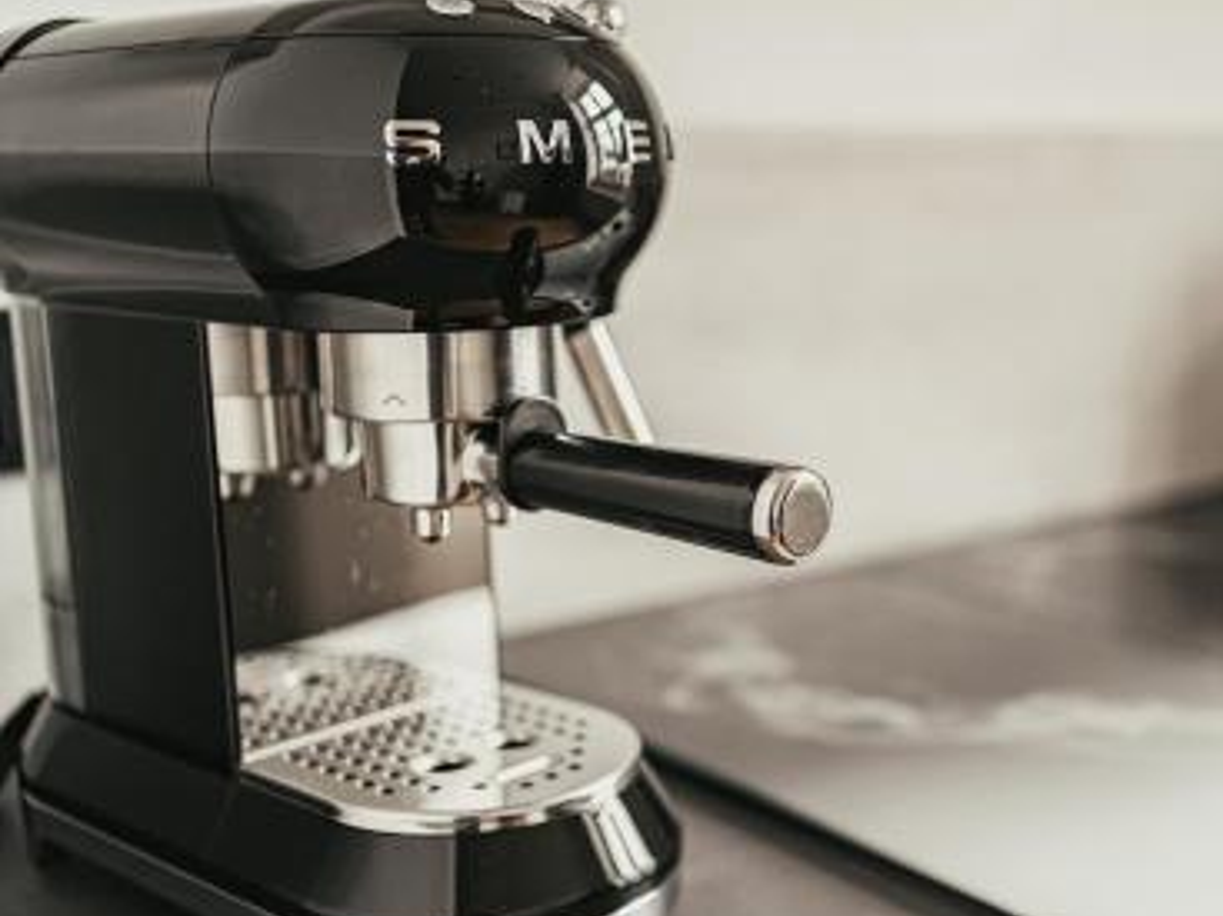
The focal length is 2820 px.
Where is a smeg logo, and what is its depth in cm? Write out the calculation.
Position in the image: (528, 141)
Edge pixels: (384, 144), (651, 141)
Size in the image = sqrt((651 - 384)**2 + (144 - 141)**2) = 267 px
Real size ~ 9.4 cm
Depth = focal length * real size / size in the image = 2820 * 9.4 / 267 = 99.3 cm
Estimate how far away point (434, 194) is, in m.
0.988
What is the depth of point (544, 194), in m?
1.000
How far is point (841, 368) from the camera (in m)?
1.686
